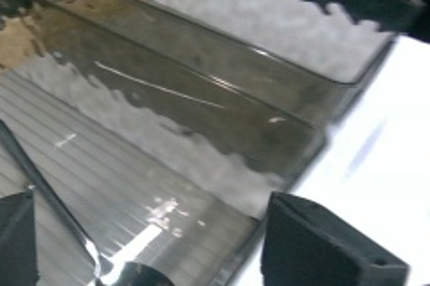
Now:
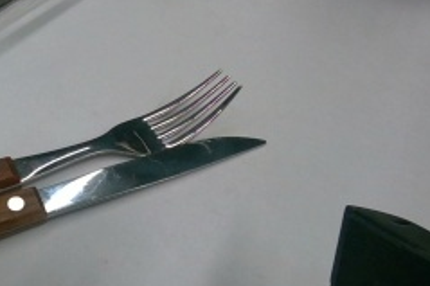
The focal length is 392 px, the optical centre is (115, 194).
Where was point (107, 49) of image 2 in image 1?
out of view
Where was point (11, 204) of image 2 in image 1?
out of view
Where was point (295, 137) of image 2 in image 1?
out of view
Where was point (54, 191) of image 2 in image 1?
out of view
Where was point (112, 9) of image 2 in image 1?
out of view
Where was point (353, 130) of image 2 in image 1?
out of view
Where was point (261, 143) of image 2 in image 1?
out of view
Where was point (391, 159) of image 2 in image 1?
out of view
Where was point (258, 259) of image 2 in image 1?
out of view
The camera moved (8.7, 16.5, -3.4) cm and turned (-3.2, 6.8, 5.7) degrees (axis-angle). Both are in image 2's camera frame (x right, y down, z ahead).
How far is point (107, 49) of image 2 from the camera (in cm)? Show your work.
Match in image 1: out of view, so can't triangulate
Depth by eye ≈ 22.0 cm
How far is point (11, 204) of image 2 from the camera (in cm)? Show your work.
Match in image 1: out of view, so can't triangulate
Depth by eye ≈ 14.1 cm
